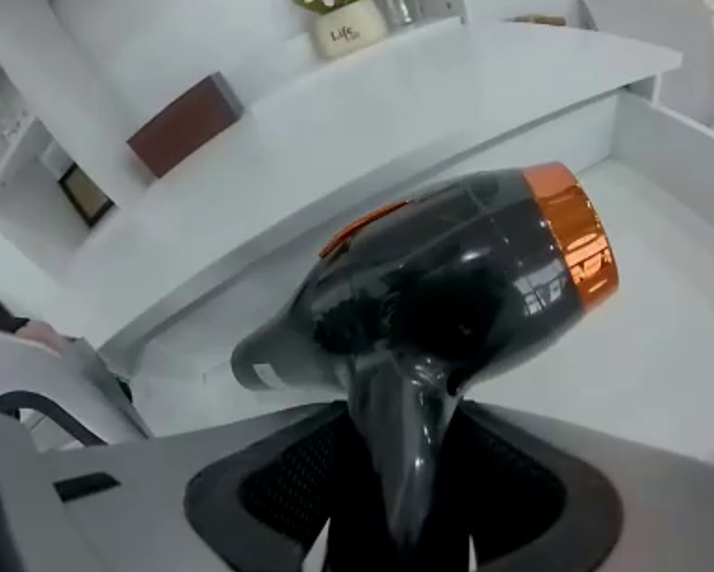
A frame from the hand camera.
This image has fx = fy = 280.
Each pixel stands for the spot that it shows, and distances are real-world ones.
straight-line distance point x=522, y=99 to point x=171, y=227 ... 32.2 centimeters
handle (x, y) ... x=405, y=444
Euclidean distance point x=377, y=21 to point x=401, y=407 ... 57.2 centimeters
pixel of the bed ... Not in frame
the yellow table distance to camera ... Not visible
